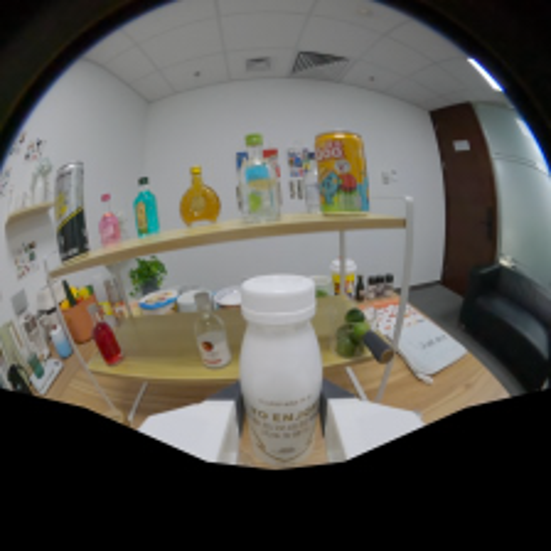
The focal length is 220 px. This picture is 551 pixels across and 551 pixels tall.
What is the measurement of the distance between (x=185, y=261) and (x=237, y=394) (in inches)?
83.71

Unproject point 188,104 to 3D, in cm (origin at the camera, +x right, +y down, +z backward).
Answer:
(-90.0, -177.9, -150.6)

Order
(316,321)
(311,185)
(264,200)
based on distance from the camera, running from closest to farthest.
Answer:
(264,200), (311,185), (316,321)

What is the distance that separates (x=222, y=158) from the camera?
1.756m

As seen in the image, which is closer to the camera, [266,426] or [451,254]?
[266,426]

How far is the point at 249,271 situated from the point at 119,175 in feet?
5.101

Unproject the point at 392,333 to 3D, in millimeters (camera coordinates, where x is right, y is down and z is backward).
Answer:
(306, 148, -492)

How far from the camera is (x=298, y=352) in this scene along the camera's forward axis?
9.1 centimetres

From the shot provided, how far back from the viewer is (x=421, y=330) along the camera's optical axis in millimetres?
475

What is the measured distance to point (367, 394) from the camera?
0.346 meters

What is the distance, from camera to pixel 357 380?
1.277ft

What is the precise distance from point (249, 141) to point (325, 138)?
0.078 meters

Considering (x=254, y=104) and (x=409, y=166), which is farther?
(x=409, y=166)

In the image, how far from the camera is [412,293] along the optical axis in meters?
2.323

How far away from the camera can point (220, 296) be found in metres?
0.678

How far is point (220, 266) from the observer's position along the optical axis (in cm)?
207.9

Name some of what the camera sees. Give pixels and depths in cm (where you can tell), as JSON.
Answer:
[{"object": "blue bottle", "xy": [146, 207], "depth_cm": 28.2}, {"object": "red label", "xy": [210, 338], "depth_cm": 23.2}, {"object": "dark sofa", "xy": [510, 321]}, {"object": "wooden counter", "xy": [161, 357], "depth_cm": 27.1}, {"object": "yellow can", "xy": [340, 173], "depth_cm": 18.6}, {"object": "white plastic bottle", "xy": [279, 367], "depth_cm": 8.9}]

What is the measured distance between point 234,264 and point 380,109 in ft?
8.130
